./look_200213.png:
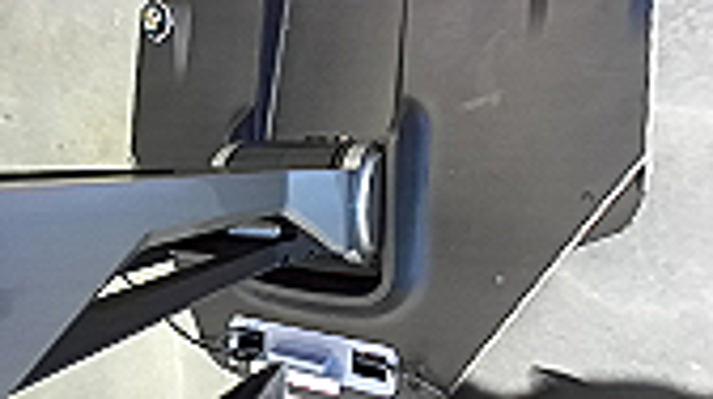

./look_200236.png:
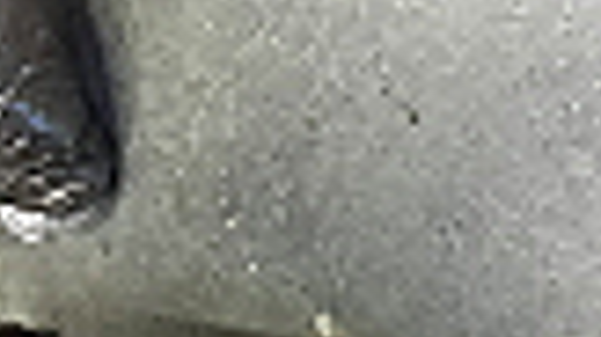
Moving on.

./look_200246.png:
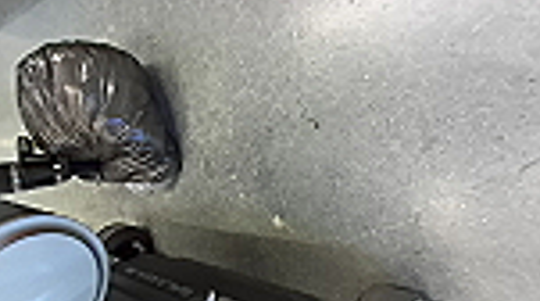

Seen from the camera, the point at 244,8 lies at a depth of 51.4 cm.
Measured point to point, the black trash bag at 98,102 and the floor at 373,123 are 44.8 cm apart.
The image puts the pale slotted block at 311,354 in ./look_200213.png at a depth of 42.5 cm.
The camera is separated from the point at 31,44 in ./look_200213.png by 104.4 cm.
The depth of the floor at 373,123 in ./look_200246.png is 41.9 cm.
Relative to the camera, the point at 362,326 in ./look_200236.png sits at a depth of 47.3 cm.
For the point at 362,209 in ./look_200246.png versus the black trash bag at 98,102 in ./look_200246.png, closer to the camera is the point at 362,209 in ./look_200246.png.
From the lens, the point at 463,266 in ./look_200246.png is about 37.7 cm away.
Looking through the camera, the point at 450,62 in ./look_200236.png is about 41.3 cm away.
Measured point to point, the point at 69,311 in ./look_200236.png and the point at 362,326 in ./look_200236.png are 36.8 cm apart.
